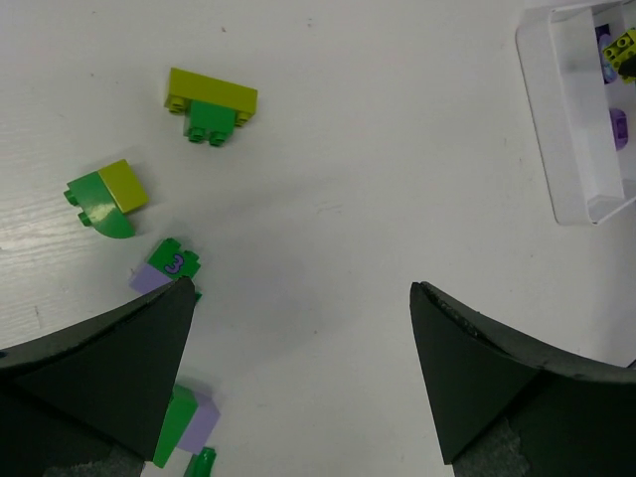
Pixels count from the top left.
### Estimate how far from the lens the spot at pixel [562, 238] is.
Depth: 20.8 inches.

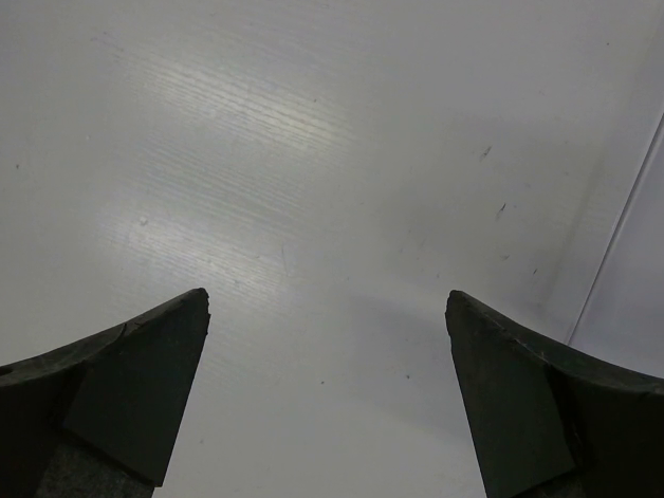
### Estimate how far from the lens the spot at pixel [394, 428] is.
Depth: 11.0 inches.

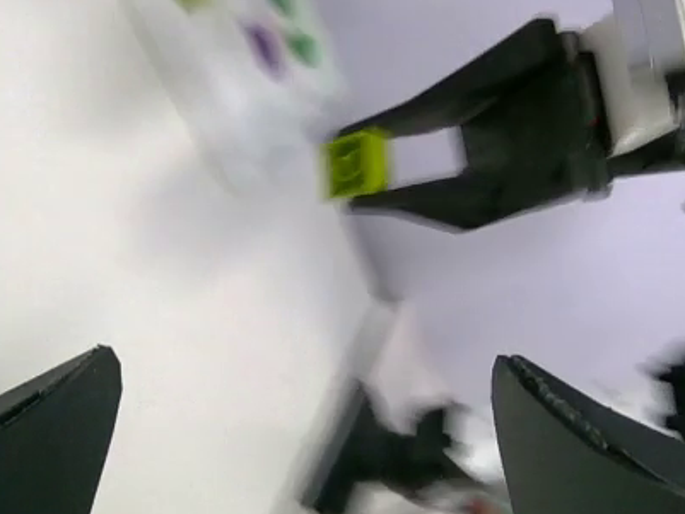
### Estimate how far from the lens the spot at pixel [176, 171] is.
Depth: 22.7 inches.

